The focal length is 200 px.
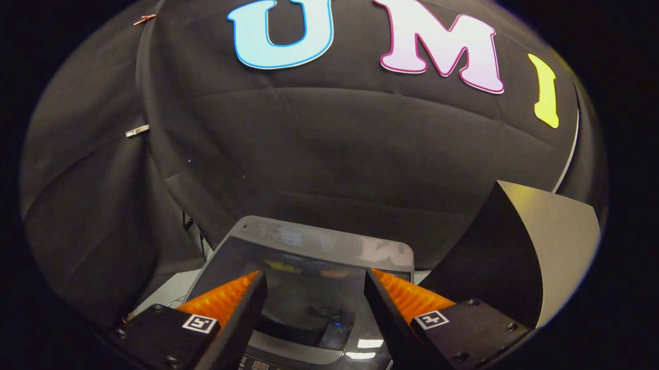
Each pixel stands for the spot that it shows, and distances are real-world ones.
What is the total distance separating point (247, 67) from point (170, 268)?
140.2cm

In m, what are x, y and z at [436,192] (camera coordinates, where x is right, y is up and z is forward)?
(0.332, -0.022, 0.564)

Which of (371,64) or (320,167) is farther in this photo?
(320,167)

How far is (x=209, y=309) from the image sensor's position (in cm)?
7.7

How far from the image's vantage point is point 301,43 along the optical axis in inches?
15.27

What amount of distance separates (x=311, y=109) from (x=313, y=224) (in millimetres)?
476

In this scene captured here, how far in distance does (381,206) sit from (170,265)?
1329 mm

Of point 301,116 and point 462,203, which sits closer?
point 301,116

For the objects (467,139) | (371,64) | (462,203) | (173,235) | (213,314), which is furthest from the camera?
(173,235)

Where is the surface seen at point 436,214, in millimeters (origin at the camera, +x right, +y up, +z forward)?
(366, -110, 614)

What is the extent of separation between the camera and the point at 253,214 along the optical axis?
2.573ft

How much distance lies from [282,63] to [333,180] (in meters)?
0.417

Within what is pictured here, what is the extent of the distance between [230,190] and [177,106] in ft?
1.445

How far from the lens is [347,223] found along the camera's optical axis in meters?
0.712

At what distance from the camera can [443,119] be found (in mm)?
438

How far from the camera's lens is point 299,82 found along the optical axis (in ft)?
1.500

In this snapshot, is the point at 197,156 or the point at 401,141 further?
the point at 197,156

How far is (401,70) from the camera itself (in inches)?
15.50

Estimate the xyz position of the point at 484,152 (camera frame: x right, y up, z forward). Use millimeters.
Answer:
(443, 111, 449)

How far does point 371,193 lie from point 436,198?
0.694 feet

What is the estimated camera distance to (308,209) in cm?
70.7

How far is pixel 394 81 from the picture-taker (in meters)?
0.416

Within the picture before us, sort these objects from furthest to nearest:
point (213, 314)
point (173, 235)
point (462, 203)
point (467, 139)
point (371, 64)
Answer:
point (173, 235), point (462, 203), point (467, 139), point (371, 64), point (213, 314)
